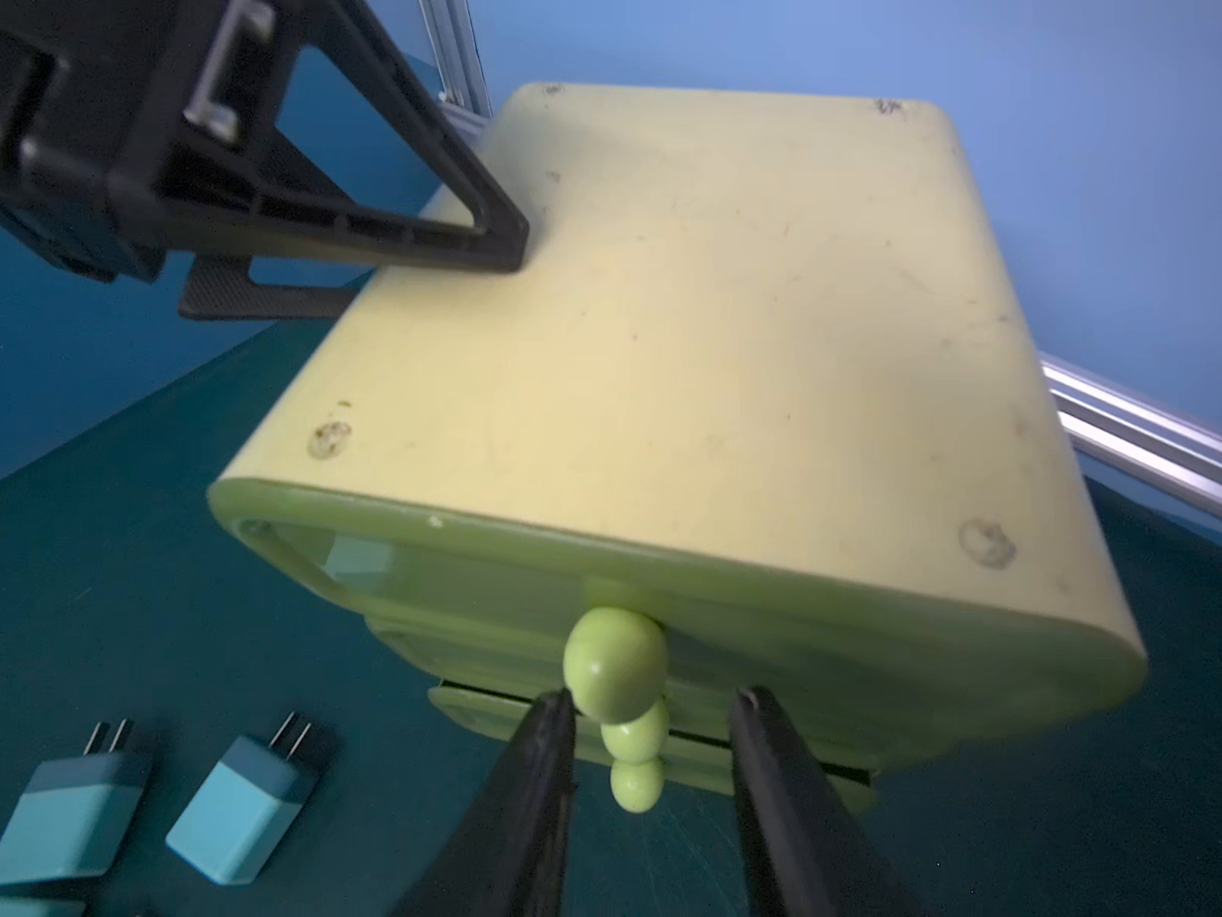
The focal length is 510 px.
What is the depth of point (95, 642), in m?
0.32
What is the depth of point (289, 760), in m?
0.27
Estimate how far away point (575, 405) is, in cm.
11.9
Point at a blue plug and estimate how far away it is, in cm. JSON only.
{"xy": [251, 797], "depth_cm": 25.0}
